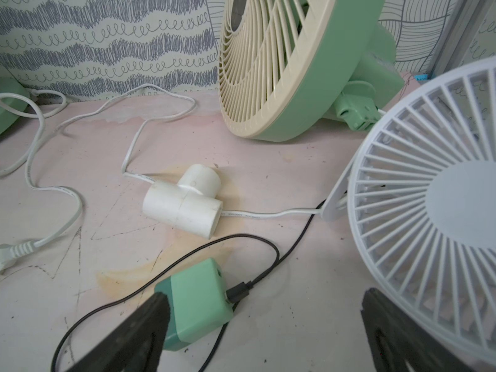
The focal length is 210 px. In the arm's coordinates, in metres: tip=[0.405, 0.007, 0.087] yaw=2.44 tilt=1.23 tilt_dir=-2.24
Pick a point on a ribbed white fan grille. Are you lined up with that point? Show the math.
Ribbed white fan grille: pixel (467, 209)
Spot straight below the gripper: (272, 337)
Error right in the picture ≈ 0.101 m
Error up in the picture ≈ 0.034 m
Picture right, in the arm's axes = (cos(yaw), sin(yaw)) = (cos(2.44), sin(2.44)) = (-0.764, 0.645)
Picture up, in the arm's axes = (-sin(yaw), cos(yaw)) = (-0.645, -0.764)
Move = error right × picture right + error up × picture up = 0.101 × (-0.764, 0.645) + 0.034 × (-0.645, -0.764) = (-0.099, 0.039) m
Goal = tip + move = (0.405, 0.007) + (-0.099, 0.039) = (0.306, 0.046) m
Distance to move = √((-0.099)² + 0.039²) = 0.106 m
Lined up (within 0.02 m)? 0.106 ≥ 0.02, so no
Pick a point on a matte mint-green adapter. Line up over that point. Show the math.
Matte mint-green adapter: pixel (193, 306)
Spot straight below the gripper: (272, 337)
Error right in the picture ≈ -0.050 m
Error up in the picture ≈ 0.011 m
Picture right, in the arm's axes = (cos(yaw), sin(yaw)) = (cos(2.44), sin(2.44)) = (-0.764, 0.645)
Picture up, in the arm's axes = (-sin(yaw), cos(yaw)) = (-0.645, -0.764)
Move = error right × picture right + error up × picture up = -0.050 × (-0.764, 0.645) + 0.011 × (-0.645, -0.764) = (0.031, -0.041) m
Goal = tip + move = (0.405, 0.007) + (0.031, -0.041) = (0.436, -0.034) m
Distance to move = √(0.031² + (-0.041)²) = 0.051 m
Already lined up (within 0.02 m)? 0.051 ≥ 0.02, so no
